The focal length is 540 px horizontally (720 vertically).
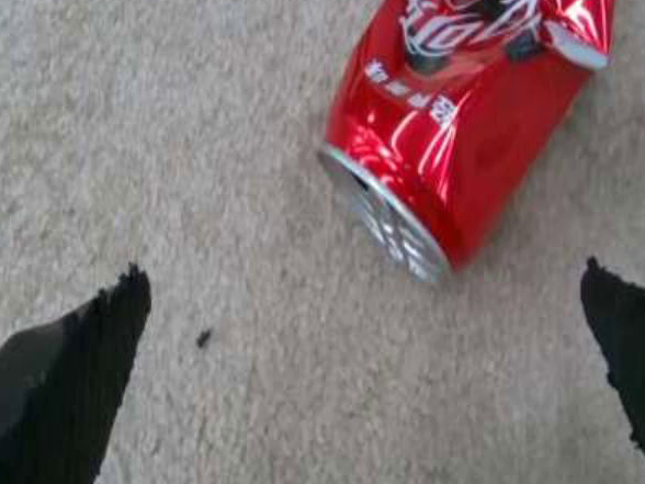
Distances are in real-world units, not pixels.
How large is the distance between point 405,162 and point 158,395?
0.336 ft

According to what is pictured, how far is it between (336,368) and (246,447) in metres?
0.035

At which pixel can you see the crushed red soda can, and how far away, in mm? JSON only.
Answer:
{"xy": [470, 127], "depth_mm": 143}

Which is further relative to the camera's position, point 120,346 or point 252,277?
point 252,277

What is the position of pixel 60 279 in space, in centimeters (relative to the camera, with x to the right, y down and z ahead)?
(-9.9, 1.1, 20.3)

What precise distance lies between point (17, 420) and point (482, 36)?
140 millimetres

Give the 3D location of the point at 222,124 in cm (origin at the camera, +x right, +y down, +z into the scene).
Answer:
(-3.9, -3.4, 21.2)

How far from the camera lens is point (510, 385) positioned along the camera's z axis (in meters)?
0.163

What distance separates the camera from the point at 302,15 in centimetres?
22.5

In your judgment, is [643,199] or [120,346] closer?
[120,346]

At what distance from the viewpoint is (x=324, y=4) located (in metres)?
0.225

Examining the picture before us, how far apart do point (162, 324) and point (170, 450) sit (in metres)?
0.034

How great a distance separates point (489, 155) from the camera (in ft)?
0.485

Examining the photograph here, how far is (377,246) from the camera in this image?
183mm

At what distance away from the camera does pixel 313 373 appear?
6.81 inches

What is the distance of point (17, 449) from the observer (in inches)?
2.86

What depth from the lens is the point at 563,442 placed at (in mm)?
156

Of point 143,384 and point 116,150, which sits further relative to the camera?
point 116,150
